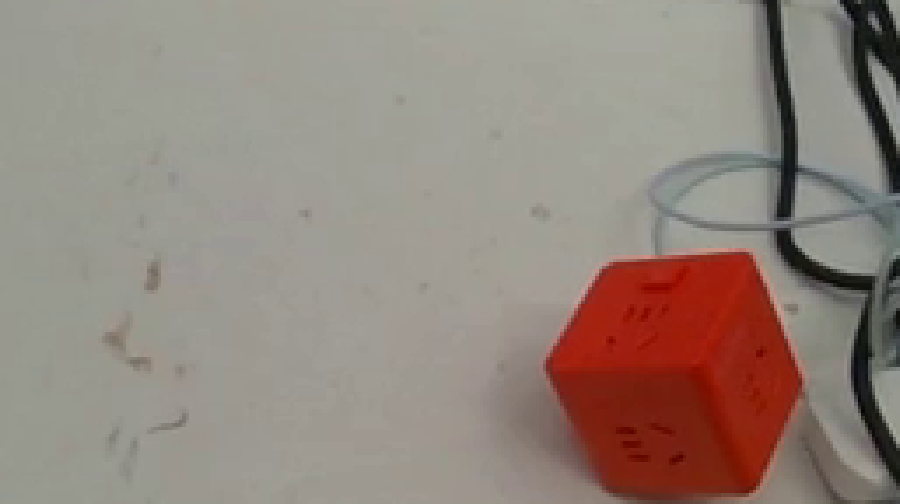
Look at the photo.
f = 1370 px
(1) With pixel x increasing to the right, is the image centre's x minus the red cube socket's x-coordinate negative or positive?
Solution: negative
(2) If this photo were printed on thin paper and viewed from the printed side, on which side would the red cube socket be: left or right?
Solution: right
